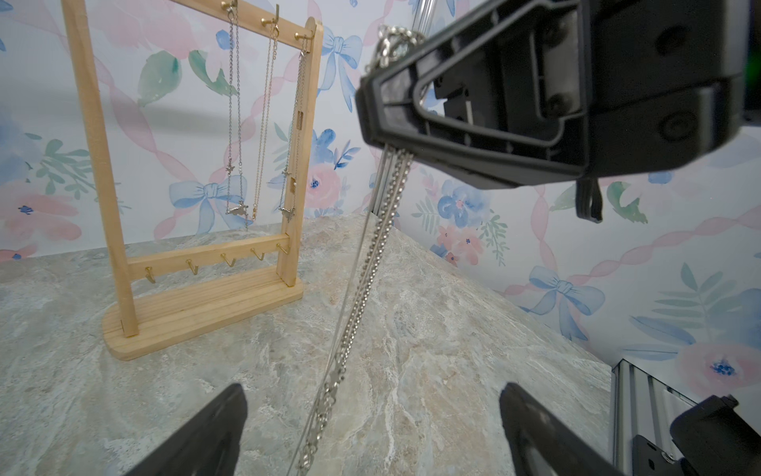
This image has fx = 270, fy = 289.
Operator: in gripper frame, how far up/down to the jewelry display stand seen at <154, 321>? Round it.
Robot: 15 cm down
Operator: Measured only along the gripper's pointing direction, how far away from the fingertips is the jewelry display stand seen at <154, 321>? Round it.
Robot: About 20 cm
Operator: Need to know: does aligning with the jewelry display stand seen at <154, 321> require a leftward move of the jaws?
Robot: Yes
